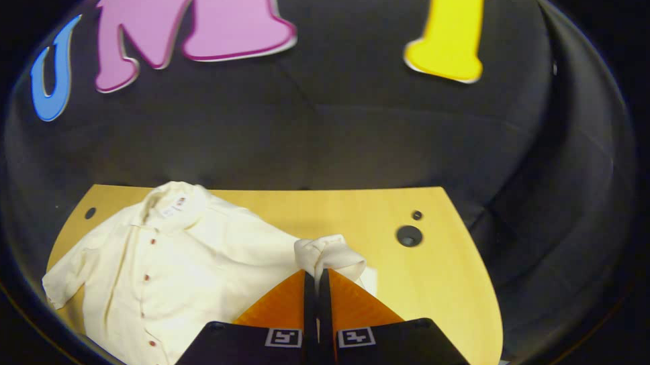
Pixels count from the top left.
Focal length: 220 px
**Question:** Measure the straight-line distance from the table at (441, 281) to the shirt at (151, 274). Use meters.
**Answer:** 0.493

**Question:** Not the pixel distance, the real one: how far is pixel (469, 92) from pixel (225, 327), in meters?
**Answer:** 0.444

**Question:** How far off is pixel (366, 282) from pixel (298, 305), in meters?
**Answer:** 0.229

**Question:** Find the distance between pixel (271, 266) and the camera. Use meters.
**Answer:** 0.288

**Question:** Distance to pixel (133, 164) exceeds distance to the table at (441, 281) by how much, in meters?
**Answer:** 0.079

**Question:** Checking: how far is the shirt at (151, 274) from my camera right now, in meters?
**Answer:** 0.248

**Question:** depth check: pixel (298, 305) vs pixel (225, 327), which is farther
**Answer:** pixel (298, 305)

